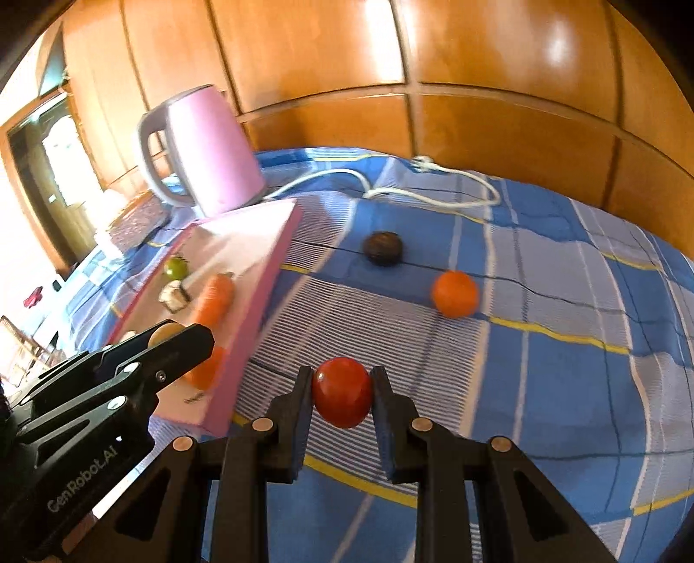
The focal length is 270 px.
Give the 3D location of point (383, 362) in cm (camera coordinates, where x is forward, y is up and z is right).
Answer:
(18.7, -4.3, 3.0)

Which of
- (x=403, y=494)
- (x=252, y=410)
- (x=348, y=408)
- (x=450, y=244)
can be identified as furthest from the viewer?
(x=450, y=244)

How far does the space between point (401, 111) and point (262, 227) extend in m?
0.307

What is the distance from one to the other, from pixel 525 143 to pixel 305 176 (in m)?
0.394

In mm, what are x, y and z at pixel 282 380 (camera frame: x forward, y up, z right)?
(187, -57, -43)

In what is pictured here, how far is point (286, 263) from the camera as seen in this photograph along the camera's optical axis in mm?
282

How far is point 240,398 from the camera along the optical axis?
0.592 ft

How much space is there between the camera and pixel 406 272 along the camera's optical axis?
0.249m

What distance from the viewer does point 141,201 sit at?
44.0 cm

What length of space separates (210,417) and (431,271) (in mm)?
223

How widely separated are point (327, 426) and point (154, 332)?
11.8 cm

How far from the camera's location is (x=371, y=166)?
420 mm

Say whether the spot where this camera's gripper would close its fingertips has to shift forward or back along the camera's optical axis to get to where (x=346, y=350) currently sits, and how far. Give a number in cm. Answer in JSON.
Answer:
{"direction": "forward", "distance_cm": 7.1}

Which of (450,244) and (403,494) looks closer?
(403,494)

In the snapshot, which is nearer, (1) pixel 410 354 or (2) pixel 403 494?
(2) pixel 403 494

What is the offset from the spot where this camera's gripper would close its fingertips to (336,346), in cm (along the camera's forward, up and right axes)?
(7.5, 0.3, -0.5)

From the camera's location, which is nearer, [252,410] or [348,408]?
[348,408]

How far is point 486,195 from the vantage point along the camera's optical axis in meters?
0.319

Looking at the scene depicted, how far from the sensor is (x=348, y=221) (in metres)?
0.317

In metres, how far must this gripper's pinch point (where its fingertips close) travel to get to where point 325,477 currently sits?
0.070

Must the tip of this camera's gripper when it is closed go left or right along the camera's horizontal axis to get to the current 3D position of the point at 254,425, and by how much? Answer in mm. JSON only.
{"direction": "left", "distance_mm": 28}

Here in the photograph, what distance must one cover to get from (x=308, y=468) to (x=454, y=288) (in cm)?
16.3

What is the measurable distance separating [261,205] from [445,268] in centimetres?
25.3

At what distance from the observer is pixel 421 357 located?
0.186m

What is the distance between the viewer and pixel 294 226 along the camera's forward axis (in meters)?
0.316

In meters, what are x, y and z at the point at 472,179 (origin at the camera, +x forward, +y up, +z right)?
(0.345, 0.191, 0.202)

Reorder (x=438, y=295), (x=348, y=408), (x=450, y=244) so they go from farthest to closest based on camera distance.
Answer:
(x=450, y=244)
(x=438, y=295)
(x=348, y=408)
